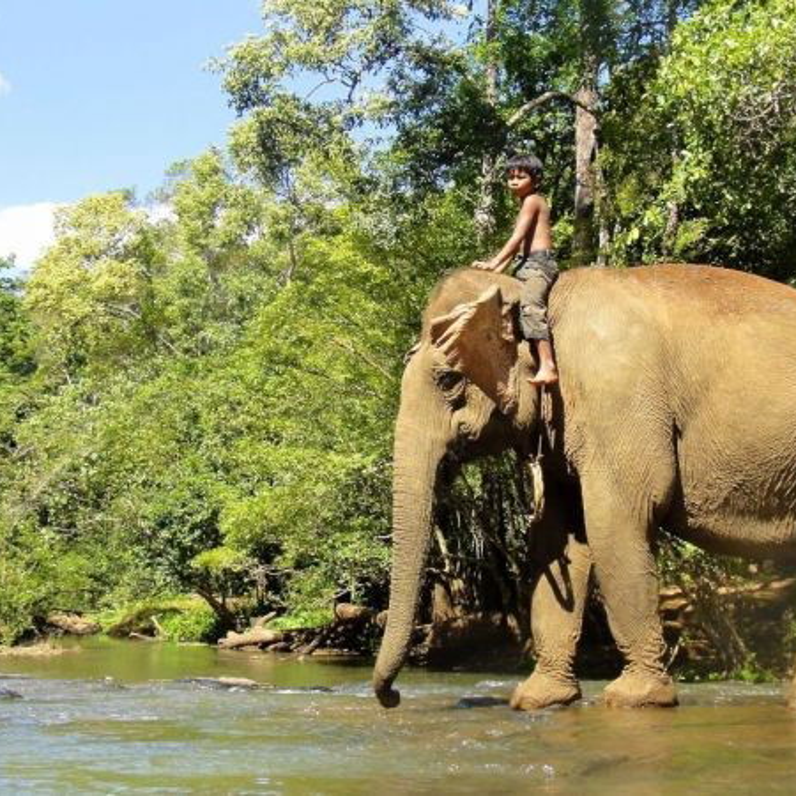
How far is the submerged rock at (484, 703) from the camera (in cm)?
1053.9
